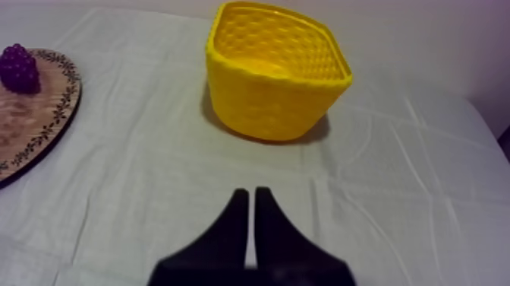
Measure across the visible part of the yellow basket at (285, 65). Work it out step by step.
Physical size ≈ 15.4 cm
Opposite edges: (206, 54), (339, 94)
Size in pixels = √((339 - 206)² + (94 - 54)²) = 139 px
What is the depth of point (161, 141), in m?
0.334
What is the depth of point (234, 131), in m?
0.374
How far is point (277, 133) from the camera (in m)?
0.362
